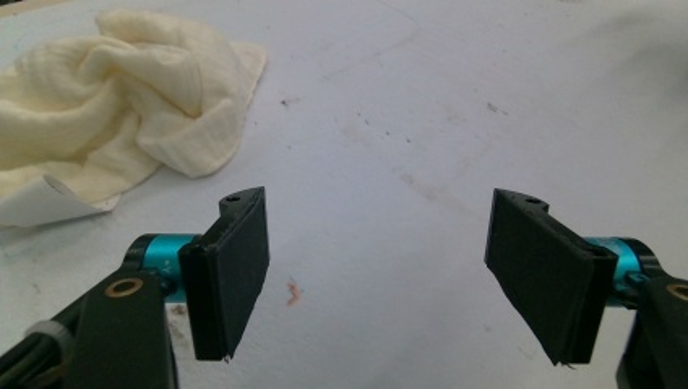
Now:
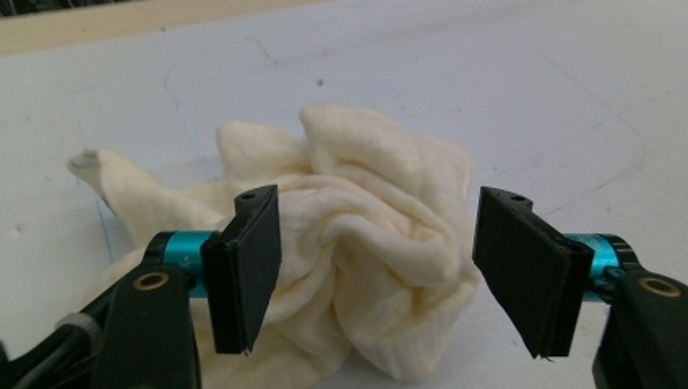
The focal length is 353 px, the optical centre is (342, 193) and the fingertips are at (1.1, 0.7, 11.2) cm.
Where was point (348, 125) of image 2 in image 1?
[123, 13]
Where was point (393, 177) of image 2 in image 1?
[158, 38]
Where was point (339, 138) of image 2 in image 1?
[117, 21]
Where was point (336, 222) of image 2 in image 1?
[94, 50]
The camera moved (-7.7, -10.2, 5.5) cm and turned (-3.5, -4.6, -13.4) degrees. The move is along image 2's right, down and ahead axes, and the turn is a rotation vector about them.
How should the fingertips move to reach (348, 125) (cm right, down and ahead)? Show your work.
In image 1: (123, 13)
Lens distortion: small
With the camera's turn undone = (123, 13) rotated by (3.5, 4.6, 13.4) degrees = (202, -50)
Disparity in y = -50 - 125 = -175 px
Pixels from centre = -50 - 193 = -243 px
Depth = (focal length * move down - pixels from centre * move ahead) / disparity = (353 * (-10.2) - (-243) * 5.5) / (-175) = (-3600.6 - (-1336.5)) / (-175) = -2264.1 / (-175) = 12.9 cm
Right of the camera = (x - centre x) * depth / focal length = (348 - 342) * 12.9 / 353 = 0.2 cm
Down from the camera = (y - centre y) * depth / focal length = (125 - 193) * 12.9 / 353 = -2.5 cm
From the fingertips = (right, down, depth) - fingertips = (0.2, -2.5, 12.9) - (1.1, 0.7, 11.2) = (-0.9, -3.2, 1.7) cm
Would the fingertips close on that exact spot? no
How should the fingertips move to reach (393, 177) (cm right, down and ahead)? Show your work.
In image 1: (158, 38)
Lens distortion: small
With the camera's turn undone = (158, 38) rotated by (3.5, 4.6, 13.4) degrees = (230, -18)
Disparity in y = -18 - 177 = -195 px
Pixels from centre = -18 - 193 = -211 px
Depth = (focal length * move down - pixels from centre * move ahead) / disparity = (353 * (-10.2) - (-211) * 5.5) / (-195) = (-3600.6 - (-1160.5)) / (-195) = -2440.1 / (-195) = 12.5 cm
Right of the camera = (x - centre x) * depth / focal length = (393 - 342) * 12.5 / 353 = 1.8 cm
Down from the camera = (y - centre y) * depth / focal length = (177 - 193) * 12.5 / 353 = -0.6 cm
From the fingertips = (right, down, depth) - fingertips = (1.8, -0.6, 12.5) - (1.1, 0.7, 11.2) = (0.7, -1.3, 1.3) cm
Would the fingertips close on that exact spot? no
